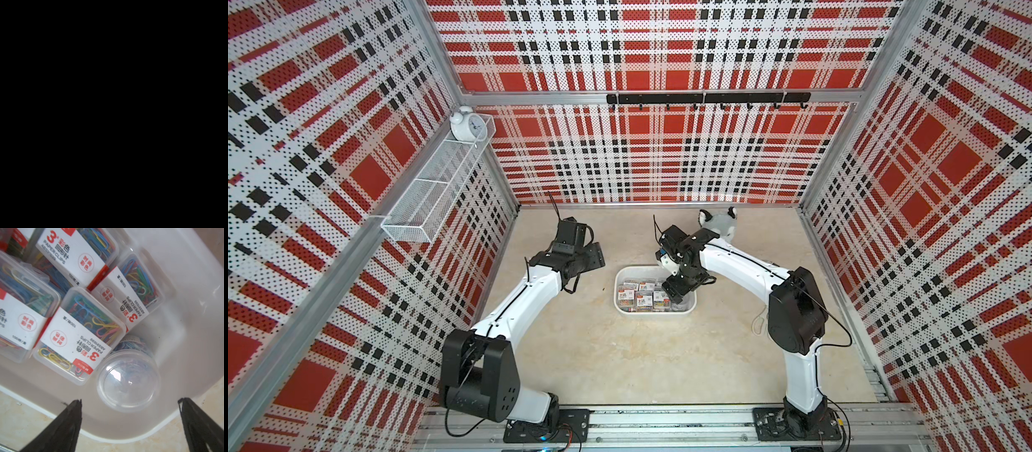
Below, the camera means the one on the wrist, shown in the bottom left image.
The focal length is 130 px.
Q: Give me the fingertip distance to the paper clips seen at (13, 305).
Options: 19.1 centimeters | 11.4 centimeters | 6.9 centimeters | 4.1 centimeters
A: 11.4 centimeters
